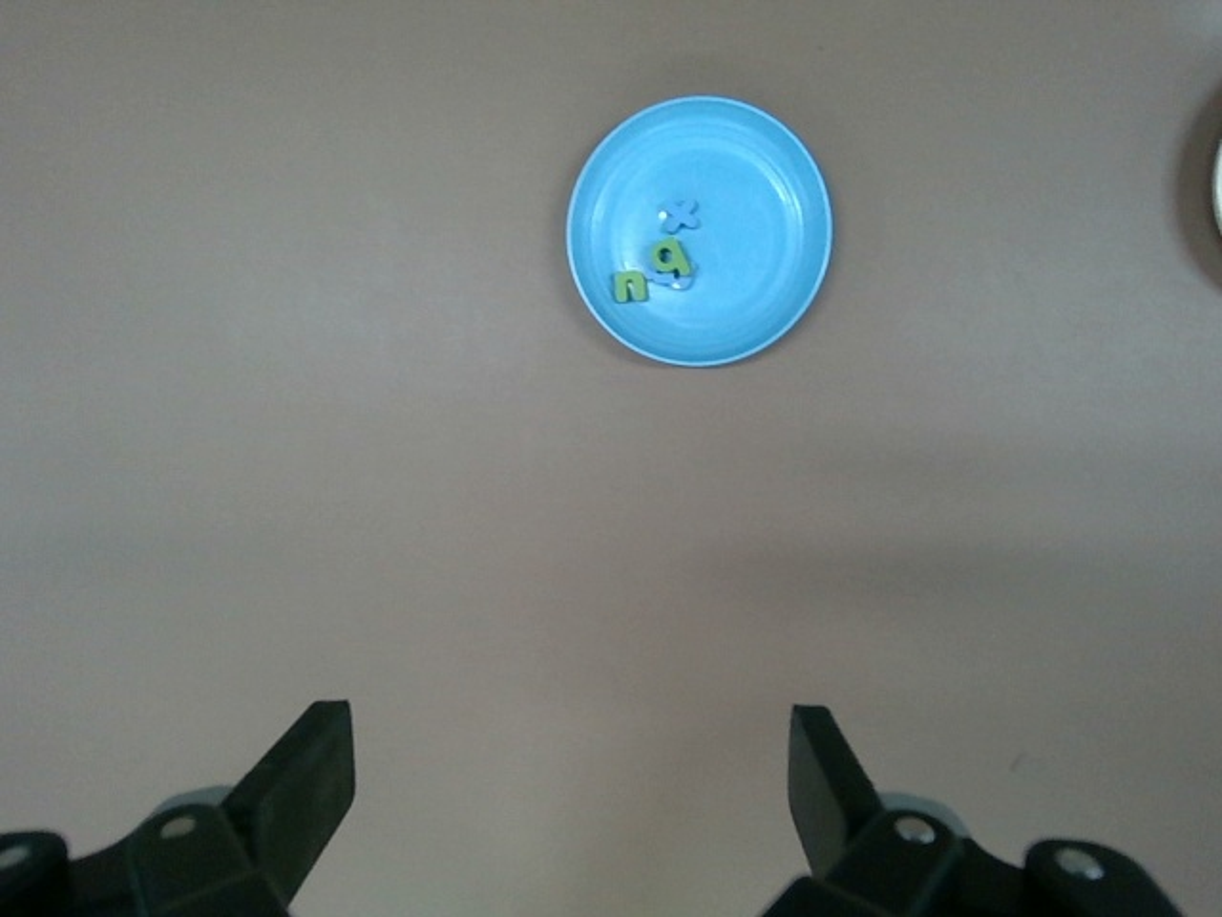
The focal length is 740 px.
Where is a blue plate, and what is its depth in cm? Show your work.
Location: (697, 209)
Endpoints: (699, 98), (699, 365)
Size in pixels = 365 - 98 = 267 px
Physical size ≈ 19.9 cm
Depth = focal length × physical size / size in pixels = 740 × 19.9 / 267 = 55.2 cm
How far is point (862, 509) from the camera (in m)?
0.603
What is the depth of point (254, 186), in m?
0.595
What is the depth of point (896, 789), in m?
0.630
